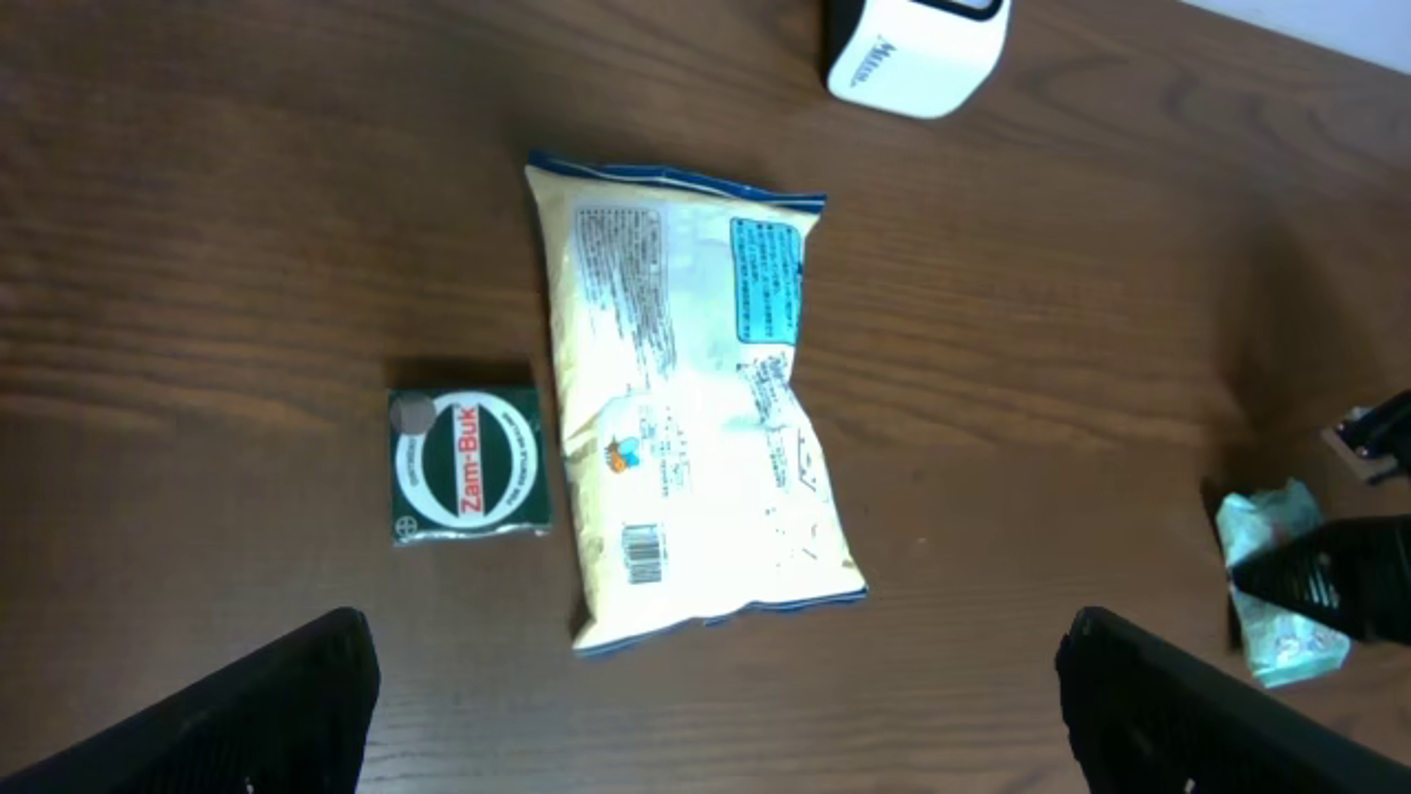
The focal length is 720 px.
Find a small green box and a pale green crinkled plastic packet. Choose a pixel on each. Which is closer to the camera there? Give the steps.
Small green box: at (468, 431), depth ≈ 29.5 cm
Pale green crinkled plastic packet: at (1295, 649), depth ≈ 43.9 cm
Comparison: 29.5 < 43.9
Closer to the camera: small green box
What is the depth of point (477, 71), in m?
0.347
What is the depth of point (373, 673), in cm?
9.6
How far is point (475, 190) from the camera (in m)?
0.338
